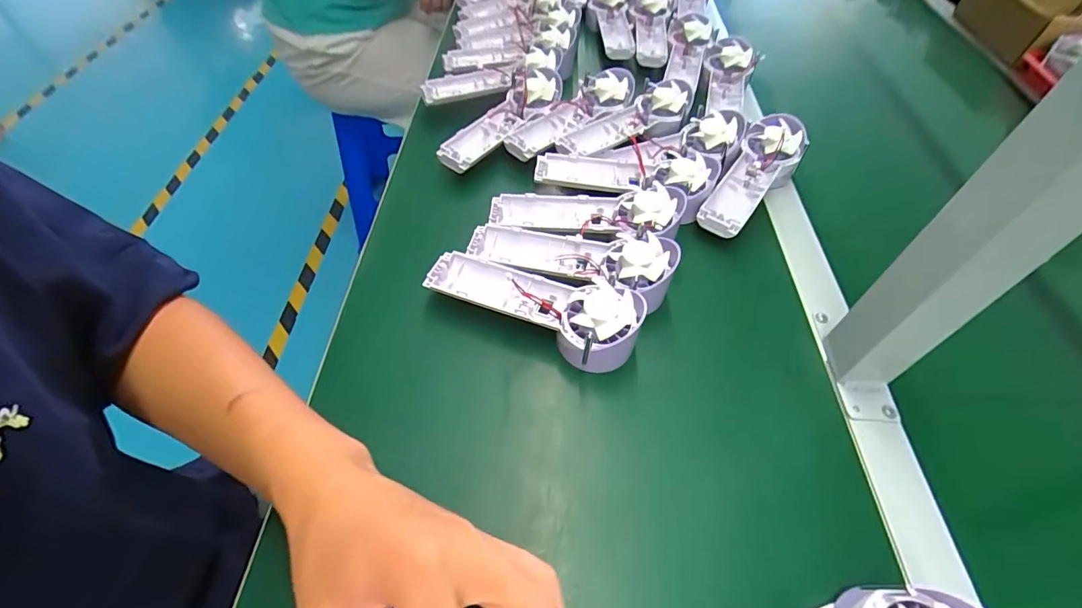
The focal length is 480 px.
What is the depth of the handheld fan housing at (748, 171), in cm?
49.1
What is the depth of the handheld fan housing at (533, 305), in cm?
38.8
